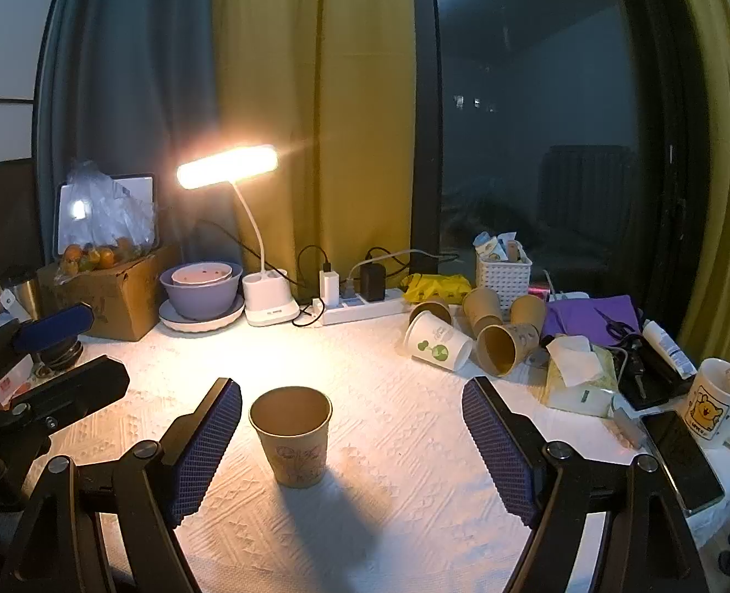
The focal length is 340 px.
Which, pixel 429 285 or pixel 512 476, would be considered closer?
pixel 512 476

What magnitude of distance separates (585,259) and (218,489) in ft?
3.43

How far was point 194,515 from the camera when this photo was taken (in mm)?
231

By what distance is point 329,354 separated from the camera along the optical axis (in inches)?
20.31

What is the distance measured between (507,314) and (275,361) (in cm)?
42.4

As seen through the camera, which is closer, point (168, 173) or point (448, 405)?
point (448, 405)

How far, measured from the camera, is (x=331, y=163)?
580mm

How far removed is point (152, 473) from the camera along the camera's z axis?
6.1 cm

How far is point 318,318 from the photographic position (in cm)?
59.6

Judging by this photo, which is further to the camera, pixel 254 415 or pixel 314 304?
pixel 314 304

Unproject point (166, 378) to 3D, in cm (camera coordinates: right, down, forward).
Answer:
(-28.6, 12.1, 42.1)

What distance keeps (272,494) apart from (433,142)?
658 mm

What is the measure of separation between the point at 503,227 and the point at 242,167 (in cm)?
59.7

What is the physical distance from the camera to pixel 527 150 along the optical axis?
2.287 feet

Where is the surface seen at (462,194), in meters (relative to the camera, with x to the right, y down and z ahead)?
(0.216, -0.221, 0.699)

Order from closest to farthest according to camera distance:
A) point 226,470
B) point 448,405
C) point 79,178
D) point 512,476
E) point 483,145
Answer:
point 512,476 < point 226,470 < point 448,405 < point 79,178 < point 483,145

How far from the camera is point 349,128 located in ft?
1.81

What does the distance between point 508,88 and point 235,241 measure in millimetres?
702

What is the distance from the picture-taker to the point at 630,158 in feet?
2.56

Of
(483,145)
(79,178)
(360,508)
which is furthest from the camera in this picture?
(483,145)

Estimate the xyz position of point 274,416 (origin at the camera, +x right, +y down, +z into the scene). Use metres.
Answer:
(-0.084, 0.114, 0.297)

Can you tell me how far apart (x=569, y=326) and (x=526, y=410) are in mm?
224

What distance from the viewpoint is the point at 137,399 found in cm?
36.6
